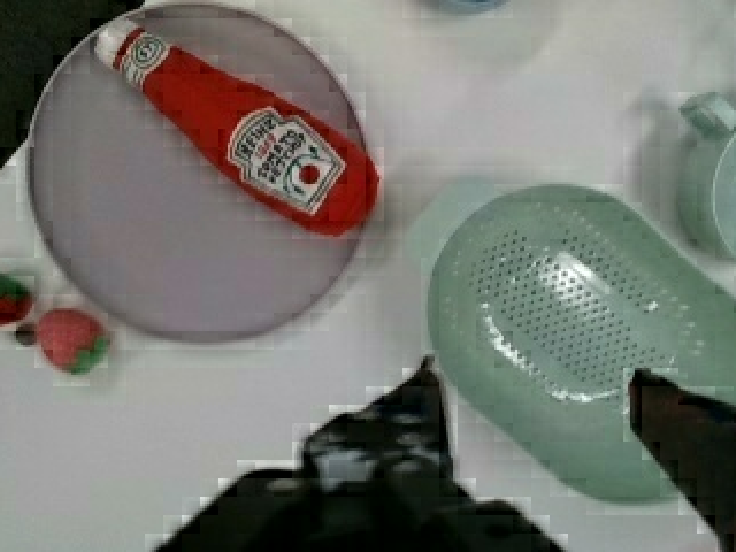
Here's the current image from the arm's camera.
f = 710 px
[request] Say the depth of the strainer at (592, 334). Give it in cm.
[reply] About 51.7cm
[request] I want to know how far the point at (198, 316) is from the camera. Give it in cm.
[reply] About 54.8cm
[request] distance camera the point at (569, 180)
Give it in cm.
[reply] About 54.8cm
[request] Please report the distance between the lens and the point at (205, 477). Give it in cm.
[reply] About 55.1cm
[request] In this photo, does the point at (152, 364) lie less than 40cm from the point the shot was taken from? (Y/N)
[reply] N
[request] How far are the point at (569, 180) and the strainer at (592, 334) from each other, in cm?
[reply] About 12.2cm
